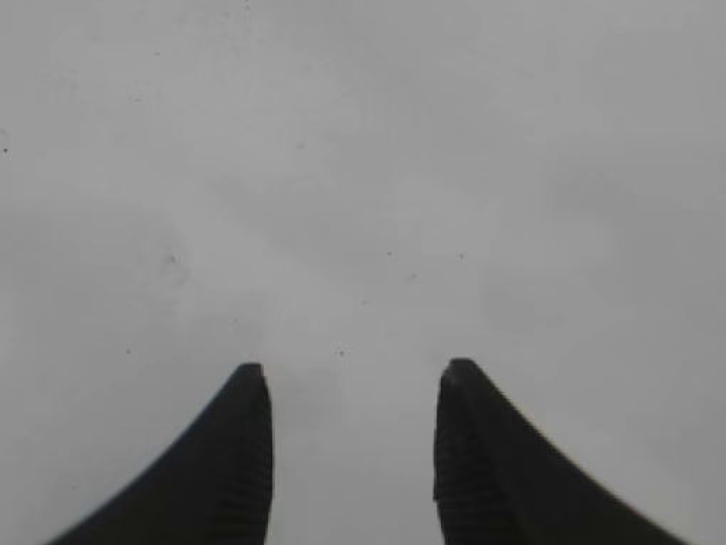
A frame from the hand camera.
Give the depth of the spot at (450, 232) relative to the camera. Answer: Around 0.282 m
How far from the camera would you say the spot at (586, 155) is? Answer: Around 0.274 m
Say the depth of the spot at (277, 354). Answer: Around 0.297 m
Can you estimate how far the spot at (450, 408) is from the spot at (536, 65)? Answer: Around 0.195 m
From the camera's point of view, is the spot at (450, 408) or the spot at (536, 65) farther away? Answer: The spot at (536, 65)
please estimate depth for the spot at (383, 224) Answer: Around 0.281 m
